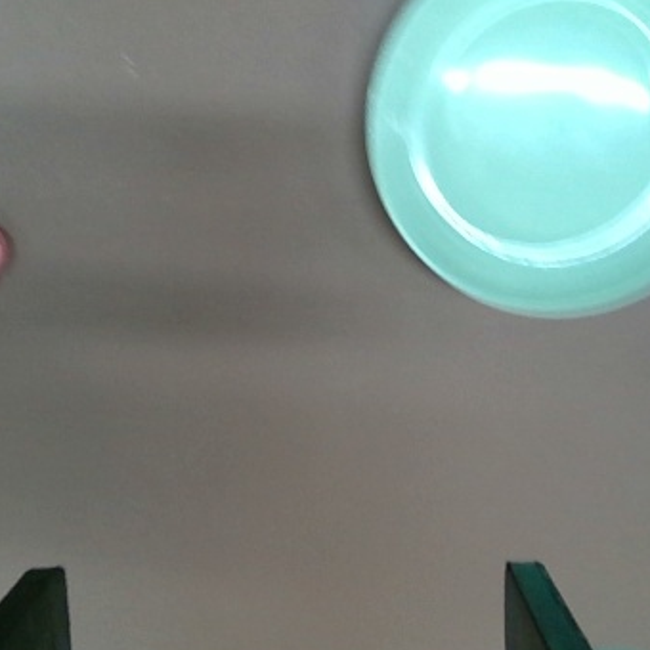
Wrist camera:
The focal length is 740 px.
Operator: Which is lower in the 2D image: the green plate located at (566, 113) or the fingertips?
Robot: In the 2D image, the fingertips appear lower than the green plate located at (566, 113).
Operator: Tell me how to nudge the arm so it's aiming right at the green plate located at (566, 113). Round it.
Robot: Adjust 5 inches to the right and 5 inches up.
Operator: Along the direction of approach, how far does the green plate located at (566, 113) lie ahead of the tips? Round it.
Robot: Something like 10 inches.
